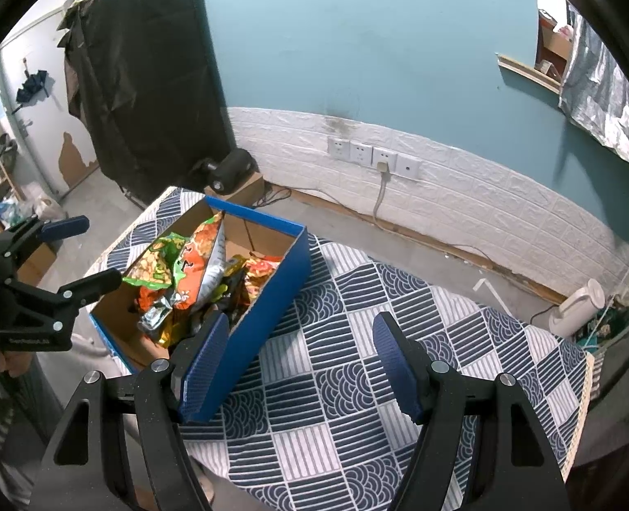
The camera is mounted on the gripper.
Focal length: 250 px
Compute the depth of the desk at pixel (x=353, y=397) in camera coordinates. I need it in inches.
Maybe 12.1 in.
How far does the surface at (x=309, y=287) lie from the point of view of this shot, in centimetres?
42.3 cm from the camera.
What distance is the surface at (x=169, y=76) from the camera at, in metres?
Roughly 0.645 m.
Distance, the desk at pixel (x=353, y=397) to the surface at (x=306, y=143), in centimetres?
About 87.0 cm apart.
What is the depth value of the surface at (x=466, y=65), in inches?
16.6 in.
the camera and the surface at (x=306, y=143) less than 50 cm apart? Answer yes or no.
no
